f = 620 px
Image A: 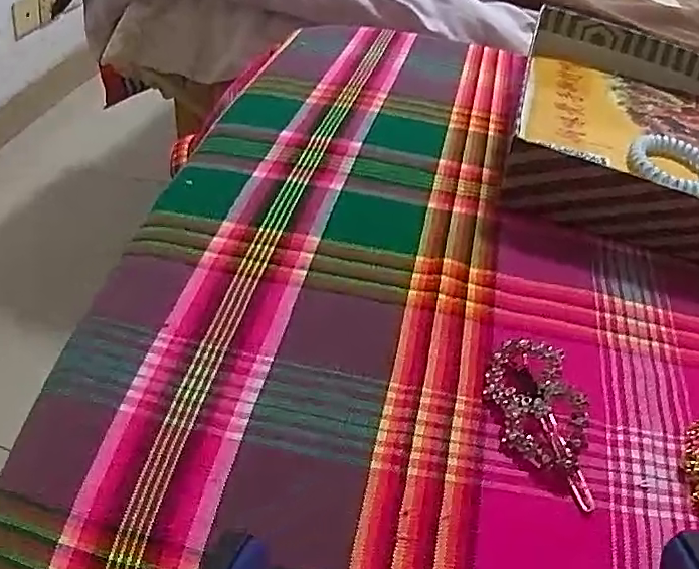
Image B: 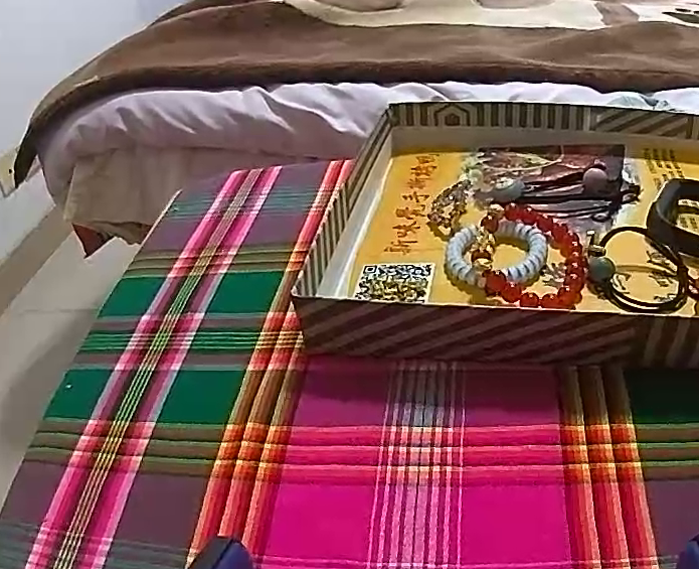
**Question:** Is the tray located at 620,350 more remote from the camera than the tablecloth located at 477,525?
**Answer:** yes

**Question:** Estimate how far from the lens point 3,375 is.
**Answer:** 1.173 m

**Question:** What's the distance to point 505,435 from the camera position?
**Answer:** 0.233 m

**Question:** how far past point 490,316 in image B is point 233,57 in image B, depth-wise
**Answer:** 0.534 m

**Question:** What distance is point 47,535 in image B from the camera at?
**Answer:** 0.227 m

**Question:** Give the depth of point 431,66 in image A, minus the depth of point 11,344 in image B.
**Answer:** -0.879 m

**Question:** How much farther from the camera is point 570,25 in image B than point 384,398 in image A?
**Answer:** 0.699 m

